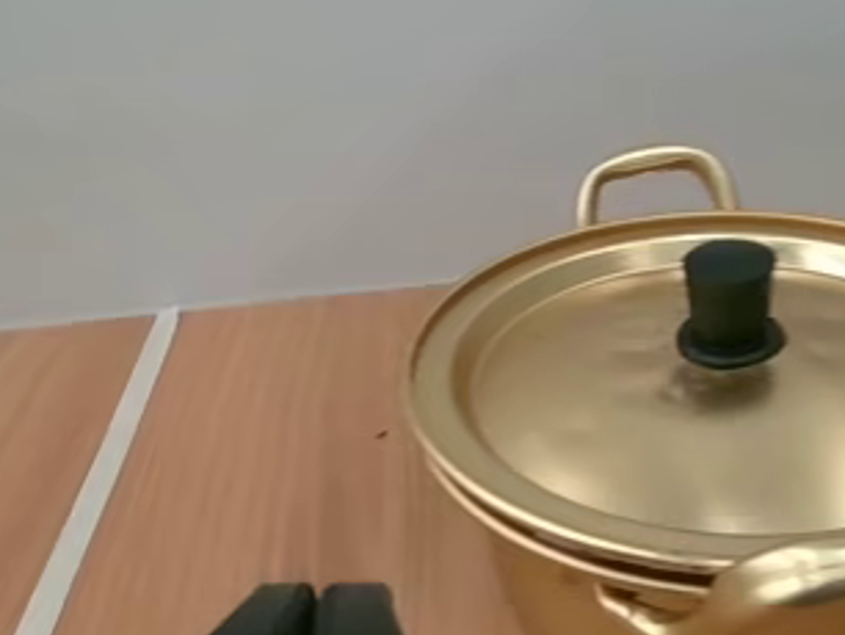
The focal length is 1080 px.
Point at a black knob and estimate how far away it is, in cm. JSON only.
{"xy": [733, 305], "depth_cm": 26.1}
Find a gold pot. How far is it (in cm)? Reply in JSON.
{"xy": [755, 470], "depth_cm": 24.1}
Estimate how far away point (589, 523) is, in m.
0.234
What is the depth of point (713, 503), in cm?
23.5
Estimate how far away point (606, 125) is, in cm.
45.8
